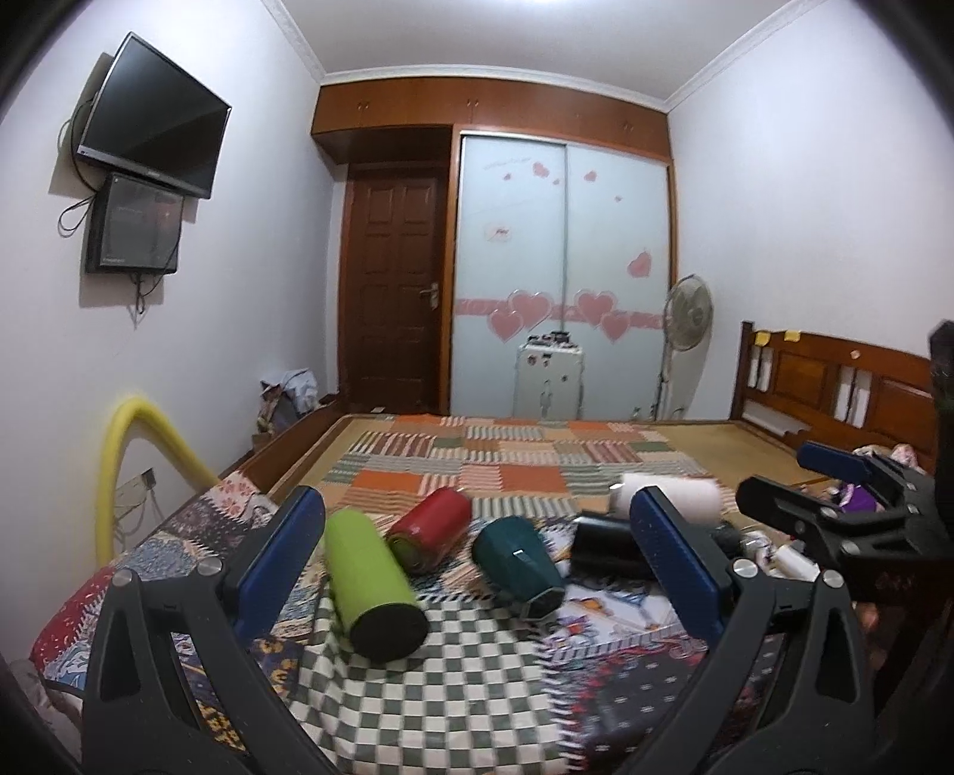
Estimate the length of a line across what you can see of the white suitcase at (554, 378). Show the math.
Actual size ≈ 36.4 cm
Edge pixels: (516, 377), (582, 380)
Size in the image = √((582 - 516)² + (380 - 377)²) = 66 px
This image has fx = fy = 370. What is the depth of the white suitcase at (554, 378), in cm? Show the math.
Depth = focal length × actual size / size in the image = 370 × 36.4 / 66 = 204.1 cm
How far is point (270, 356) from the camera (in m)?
1.900
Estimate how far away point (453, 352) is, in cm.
232.3
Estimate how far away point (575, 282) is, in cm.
223.8
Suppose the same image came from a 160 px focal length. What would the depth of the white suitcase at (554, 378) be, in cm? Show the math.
Depth = focal length × actual size / size in the image = 160 × 36.4 / 66 = 88.2 cm
